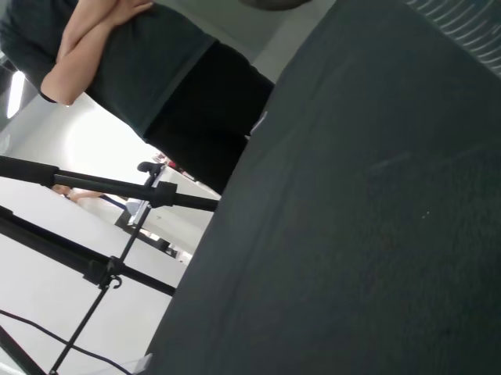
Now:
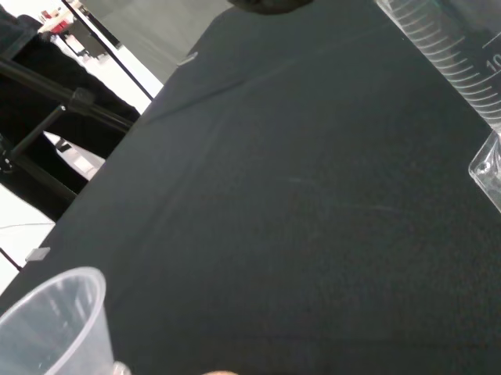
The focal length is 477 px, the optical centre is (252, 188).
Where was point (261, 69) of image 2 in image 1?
[325, 84]
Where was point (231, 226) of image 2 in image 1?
[316, 253]
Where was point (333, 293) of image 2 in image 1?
[480, 286]
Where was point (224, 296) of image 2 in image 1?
[320, 348]
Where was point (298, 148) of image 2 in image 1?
[378, 128]
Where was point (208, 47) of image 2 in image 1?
[276, 99]
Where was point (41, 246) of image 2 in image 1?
[146, 353]
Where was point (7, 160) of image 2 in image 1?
[113, 276]
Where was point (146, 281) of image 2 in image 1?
[234, 359]
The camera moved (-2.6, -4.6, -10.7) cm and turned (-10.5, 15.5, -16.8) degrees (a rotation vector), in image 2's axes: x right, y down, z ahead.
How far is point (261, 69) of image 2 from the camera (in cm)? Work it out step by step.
In image 1: (325, 84)
Lens distortion: small
With the camera's turn undone = (325, 84) rotated by (10.5, -15.5, 16.8) degrees = (238, -1)
Parallax in y = -1 - 69 = -70 px
Pixels from centre = -1 - 188 = -189 px
Depth = (focal length * move down - pixels from centre * move ahead) / parallax = (477 * (-4.6) - (-189) * (-10.7)) / (-70) = (-2194.2 - 2022.3) / (-70) = -4216.5 / (-70) = 60.2 cm
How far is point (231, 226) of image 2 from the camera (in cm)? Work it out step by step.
In image 1: (316, 253)
Lens distortion: small
With the camera's turn undone = (316, 253) rotated by (10.5, -15.5, 16.8) degrees = (179, 163)
Parallax in y = 163 - 226 = -63 px
Pixels from centre = 163 - 188 = -25 px
Depth = (focal length * move down - pixels from centre * move ahead) / parallax = (477 * (-4.6) - (-25) * (-10.7)) / (-63) = (-2194.2 - 267.5) / (-63) = -2461.7 / (-63) = 39.1 cm
